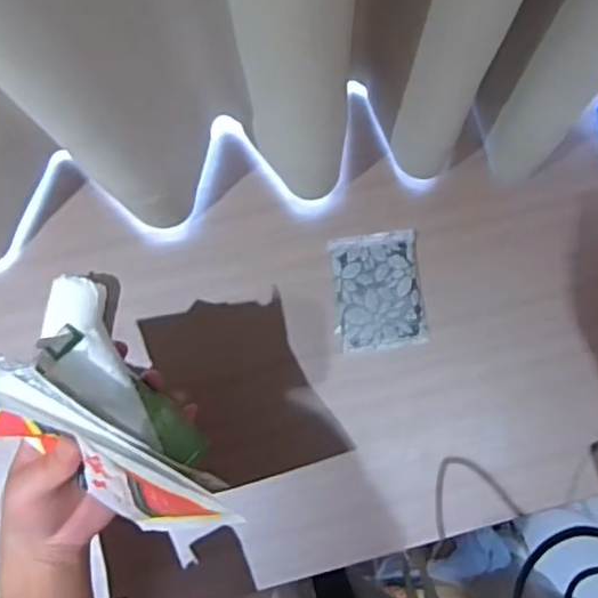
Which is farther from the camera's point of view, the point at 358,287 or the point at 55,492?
the point at 358,287

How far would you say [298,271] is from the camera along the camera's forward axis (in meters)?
0.599

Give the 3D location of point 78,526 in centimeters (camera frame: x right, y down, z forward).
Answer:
(-14.5, 15.2, 47.2)

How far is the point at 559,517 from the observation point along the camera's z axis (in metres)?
1.335

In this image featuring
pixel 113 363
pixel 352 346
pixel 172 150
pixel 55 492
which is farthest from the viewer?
pixel 352 346

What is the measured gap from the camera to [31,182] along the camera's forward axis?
1.922 feet

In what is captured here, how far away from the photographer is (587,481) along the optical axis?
0.549 meters

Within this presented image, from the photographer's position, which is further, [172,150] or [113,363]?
[172,150]

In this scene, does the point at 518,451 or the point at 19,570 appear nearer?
the point at 19,570

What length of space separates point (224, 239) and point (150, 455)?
26.7 cm

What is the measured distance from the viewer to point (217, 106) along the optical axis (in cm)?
60.1

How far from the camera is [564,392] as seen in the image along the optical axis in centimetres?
56.9

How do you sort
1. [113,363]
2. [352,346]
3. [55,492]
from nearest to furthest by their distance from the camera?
[113,363] < [55,492] < [352,346]

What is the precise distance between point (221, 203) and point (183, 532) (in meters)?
0.282

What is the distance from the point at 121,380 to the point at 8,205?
0.258m

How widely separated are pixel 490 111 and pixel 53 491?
43.4cm

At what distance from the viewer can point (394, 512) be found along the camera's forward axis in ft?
1.834

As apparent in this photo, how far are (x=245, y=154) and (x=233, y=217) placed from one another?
58 mm

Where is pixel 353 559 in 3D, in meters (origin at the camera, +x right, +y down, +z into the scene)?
(0.047, 0.217, 0.560)

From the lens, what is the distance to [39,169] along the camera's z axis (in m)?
0.586

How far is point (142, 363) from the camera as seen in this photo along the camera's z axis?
587 millimetres

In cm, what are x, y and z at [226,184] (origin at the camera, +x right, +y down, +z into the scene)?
(-6.3, -10.4, 61.5)

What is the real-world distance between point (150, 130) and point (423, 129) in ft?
0.636
